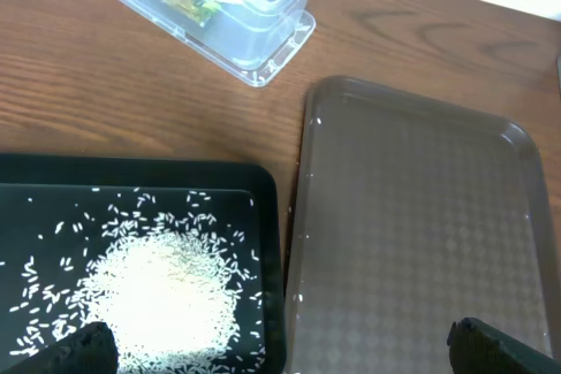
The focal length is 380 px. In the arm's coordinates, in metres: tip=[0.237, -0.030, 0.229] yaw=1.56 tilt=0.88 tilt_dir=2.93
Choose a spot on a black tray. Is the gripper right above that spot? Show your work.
Black tray: pixel (51, 176)
Spot straight below the gripper: (210, 356)
Error right in the picture ≈ -0.149 m
Error up in the picture ≈ 0.141 m
Picture right, in the arm's axes = (cos(yaw), sin(yaw)) = (cos(1.56), sin(1.56)) = (0.011, 1.000)
Picture up, in the arm's axes = (-sin(yaw), cos(yaw)) = (-1.000, 0.011)
Move = error right * picture right + error up * picture up = -0.149 * (0.011, 1.000) + 0.141 * (-1.000, 0.011) = (-0.143, -0.147) m
New position = tip + move = (0.237, -0.030) + (-0.143, -0.147) = (0.094, -0.177) m
Distance to move = sqrt((-0.143)^2 + (-0.147)^2) = 0.205 m
Lined up (within 0.02 m)? 0.205 >= 0.02, so no
